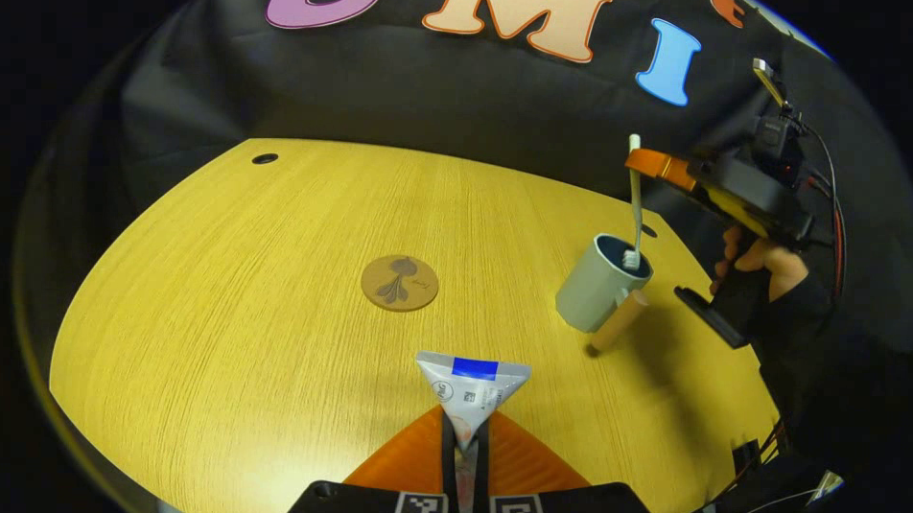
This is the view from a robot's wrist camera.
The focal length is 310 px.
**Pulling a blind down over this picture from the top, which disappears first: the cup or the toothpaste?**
the cup

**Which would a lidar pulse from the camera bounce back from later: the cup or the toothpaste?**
the cup

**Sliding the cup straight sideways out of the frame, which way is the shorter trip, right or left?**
right

